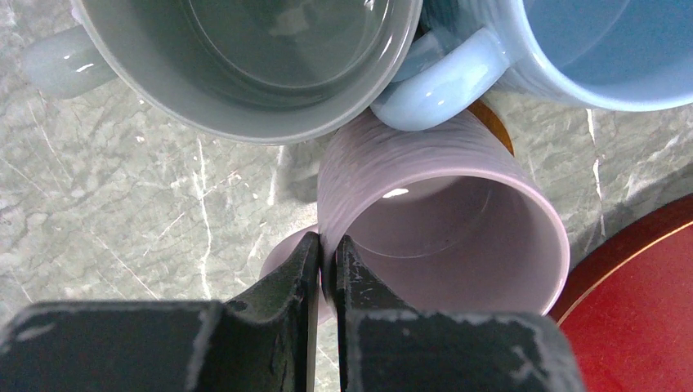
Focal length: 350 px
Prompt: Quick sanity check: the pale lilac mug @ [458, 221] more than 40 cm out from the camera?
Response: No

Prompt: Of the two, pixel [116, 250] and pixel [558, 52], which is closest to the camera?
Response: Pixel [558, 52]

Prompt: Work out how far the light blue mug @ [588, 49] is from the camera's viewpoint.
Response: ~16.0 cm

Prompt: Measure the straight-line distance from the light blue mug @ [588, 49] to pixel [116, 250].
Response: ~30.5 cm

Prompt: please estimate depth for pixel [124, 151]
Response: ~21.2 cm

